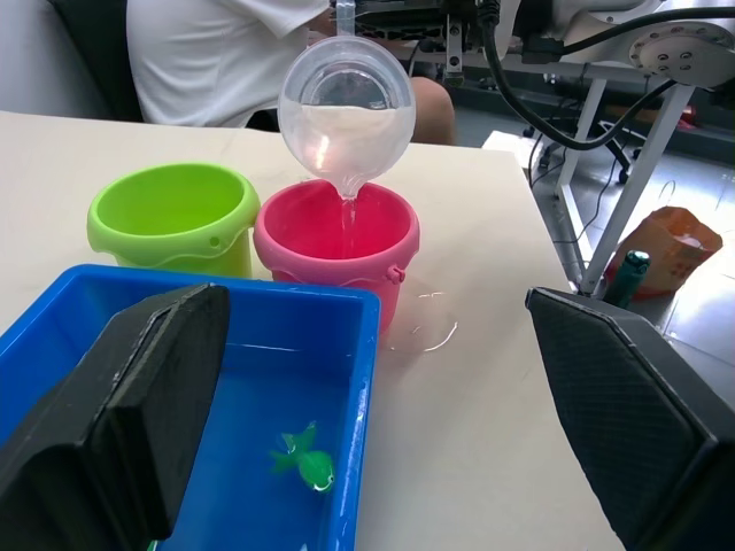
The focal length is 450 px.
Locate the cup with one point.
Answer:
(347, 111)

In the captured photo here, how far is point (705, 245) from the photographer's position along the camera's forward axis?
4.291 feet

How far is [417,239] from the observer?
0.31m

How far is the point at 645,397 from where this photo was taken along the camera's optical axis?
0.06 metres

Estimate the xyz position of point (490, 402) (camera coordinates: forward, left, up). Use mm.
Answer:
(311, -85, -88)

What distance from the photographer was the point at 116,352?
62 mm

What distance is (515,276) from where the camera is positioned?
423mm

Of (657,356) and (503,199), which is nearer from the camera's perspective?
(657,356)

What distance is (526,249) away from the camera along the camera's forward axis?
459mm

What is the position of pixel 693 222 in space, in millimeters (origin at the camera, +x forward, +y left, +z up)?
(1337, -974, 156)

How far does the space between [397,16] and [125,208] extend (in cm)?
24.1

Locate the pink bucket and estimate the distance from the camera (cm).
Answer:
(335, 245), 37.0 cm

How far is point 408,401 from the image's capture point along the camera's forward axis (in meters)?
0.31

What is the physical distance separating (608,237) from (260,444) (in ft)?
4.55

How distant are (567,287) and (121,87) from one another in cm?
94.9

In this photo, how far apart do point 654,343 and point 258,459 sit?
23.0 cm

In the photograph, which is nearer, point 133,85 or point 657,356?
point 657,356

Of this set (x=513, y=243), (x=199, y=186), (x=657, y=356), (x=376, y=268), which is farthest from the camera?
(x=513, y=243)

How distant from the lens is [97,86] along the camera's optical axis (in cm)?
93.1
